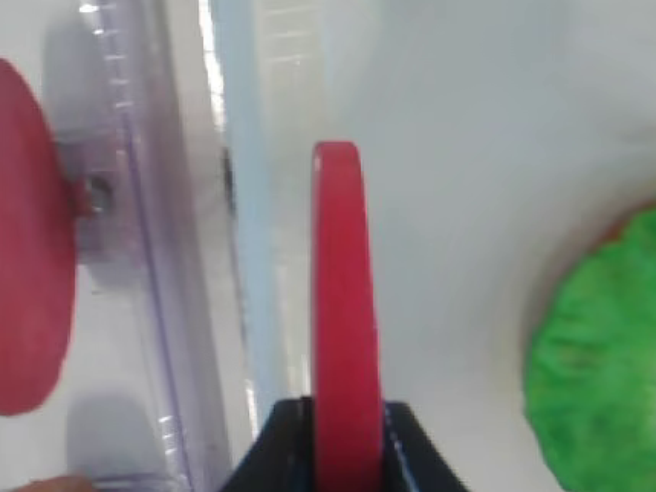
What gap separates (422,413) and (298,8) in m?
0.128

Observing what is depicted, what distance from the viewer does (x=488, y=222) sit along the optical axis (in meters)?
0.214

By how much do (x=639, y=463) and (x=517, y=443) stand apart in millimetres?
37

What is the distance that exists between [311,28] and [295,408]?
0.114 m

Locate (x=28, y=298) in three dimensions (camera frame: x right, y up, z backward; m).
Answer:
(-0.059, -0.010, -0.148)

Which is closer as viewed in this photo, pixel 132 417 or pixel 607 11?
pixel 607 11

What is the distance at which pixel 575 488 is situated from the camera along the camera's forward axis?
9.25 inches

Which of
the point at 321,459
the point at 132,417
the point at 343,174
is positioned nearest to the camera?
the point at 321,459

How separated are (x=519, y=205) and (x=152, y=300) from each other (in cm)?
11.0

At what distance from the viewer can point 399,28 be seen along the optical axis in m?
0.194

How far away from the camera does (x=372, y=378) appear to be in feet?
0.310

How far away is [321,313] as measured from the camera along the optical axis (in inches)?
3.87

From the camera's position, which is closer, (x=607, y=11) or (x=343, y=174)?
(x=343, y=174)

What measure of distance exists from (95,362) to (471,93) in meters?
0.136

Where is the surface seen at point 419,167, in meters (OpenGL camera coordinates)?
(0.025, 0.022, -0.208)

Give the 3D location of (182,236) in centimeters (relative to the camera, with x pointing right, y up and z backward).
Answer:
(-4.2, 0.3, -21.5)

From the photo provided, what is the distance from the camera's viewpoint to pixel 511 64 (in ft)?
0.647

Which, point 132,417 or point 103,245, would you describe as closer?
point 103,245

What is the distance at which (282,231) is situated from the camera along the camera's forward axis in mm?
214

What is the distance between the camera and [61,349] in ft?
0.534

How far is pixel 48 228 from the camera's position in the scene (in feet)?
0.529

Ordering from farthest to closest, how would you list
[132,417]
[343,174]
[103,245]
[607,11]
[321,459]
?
1. [132,417]
2. [103,245]
3. [607,11]
4. [343,174]
5. [321,459]

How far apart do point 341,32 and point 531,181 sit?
0.067 metres
